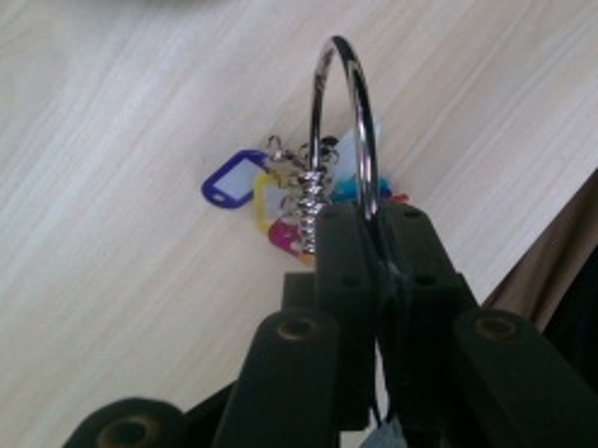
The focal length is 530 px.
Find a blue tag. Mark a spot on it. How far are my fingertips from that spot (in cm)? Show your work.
Where the fingertips would meet: pixel (362, 245), depth: about 11.4 cm
Blue tag: pixel (226, 190), depth: about 25.1 cm
Forward = object depth - fingertip depth = 25.1 - 11.4 = 13.7 cm
Right of the fingertips: about -5.3 cm
Down from the fingertips: about -1.7 cm
Straight-line distance = sqrt(forward^2 + right^2 + down^2) = sqrt(13.7^2 + (-5.3)^2 + (-1.7)^2) = 14.8 cm
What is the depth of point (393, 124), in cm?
26.2
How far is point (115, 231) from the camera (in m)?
0.25
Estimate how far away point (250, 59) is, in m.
0.25
